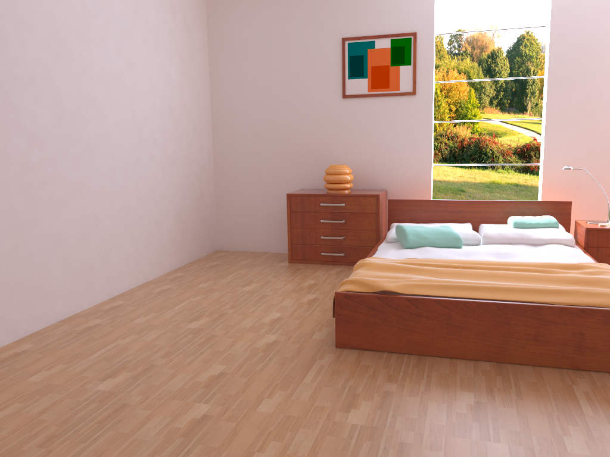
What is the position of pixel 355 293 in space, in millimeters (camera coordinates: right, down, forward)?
(257, 326, 2667)

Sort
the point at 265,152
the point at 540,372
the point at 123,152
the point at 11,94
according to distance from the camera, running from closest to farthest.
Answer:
1. the point at 540,372
2. the point at 11,94
3. the point at 123,152
4. the point at 265,152

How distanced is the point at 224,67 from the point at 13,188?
8.60 ft

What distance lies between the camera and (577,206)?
4.33m

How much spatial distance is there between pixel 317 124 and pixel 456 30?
2.62 metres

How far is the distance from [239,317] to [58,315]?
3.64 ft

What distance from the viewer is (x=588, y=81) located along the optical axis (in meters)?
4.16

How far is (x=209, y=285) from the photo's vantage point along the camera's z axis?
3983 millimetres

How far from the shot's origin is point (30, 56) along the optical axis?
2976 mm

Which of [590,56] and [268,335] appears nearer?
[268,335]

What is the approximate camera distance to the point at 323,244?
457 centimetres

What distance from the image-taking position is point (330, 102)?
477cm

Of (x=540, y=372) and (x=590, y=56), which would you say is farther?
(x=590, y=56)

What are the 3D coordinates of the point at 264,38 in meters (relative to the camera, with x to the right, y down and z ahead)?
(-0.37, -1.74, 4.85)

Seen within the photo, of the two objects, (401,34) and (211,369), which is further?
(401,34)

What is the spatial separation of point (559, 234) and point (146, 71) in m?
3.27

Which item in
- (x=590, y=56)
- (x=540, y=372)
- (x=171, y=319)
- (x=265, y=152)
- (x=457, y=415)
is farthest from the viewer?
(x=265, y=152)

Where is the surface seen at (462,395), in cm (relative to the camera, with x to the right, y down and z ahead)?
(66, 69, 220)

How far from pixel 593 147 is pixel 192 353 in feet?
11.5

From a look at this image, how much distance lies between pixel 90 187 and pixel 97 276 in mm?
610

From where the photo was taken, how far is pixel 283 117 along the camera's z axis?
4915 millimetres

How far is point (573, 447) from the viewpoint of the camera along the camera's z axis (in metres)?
1.81

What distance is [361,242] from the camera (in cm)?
447
